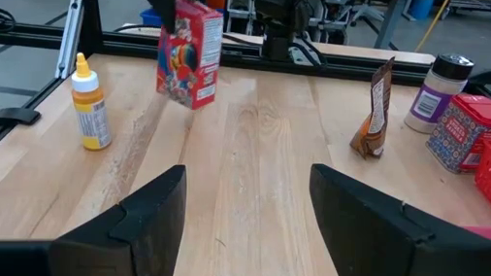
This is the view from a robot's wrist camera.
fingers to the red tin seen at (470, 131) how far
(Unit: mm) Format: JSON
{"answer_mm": 392}
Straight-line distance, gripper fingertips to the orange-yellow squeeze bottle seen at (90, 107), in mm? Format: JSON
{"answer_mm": 289}
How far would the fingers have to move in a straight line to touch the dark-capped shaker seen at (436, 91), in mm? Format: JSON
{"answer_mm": 442}
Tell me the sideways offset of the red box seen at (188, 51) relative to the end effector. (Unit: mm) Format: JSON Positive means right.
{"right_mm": -45}
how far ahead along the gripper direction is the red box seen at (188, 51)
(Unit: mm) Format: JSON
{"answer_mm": 288}
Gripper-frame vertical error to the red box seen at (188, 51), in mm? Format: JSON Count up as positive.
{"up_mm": 4}
